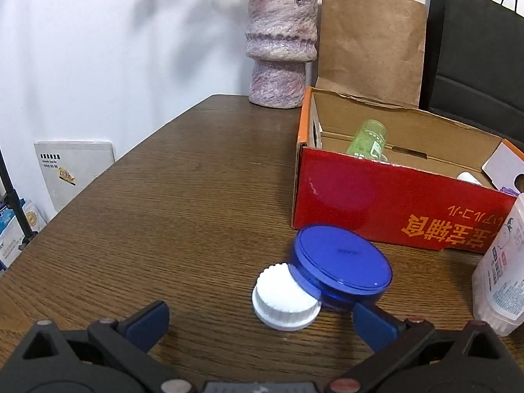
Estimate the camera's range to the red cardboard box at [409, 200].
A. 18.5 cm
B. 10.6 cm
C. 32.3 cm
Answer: A
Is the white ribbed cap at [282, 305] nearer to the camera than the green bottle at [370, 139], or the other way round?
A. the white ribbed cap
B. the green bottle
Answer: A
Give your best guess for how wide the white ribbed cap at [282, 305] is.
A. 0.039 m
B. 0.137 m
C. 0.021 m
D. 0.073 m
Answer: A
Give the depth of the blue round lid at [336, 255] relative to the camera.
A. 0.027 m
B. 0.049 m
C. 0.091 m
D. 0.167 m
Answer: D
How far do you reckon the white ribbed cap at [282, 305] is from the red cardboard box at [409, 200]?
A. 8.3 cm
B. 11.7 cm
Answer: B
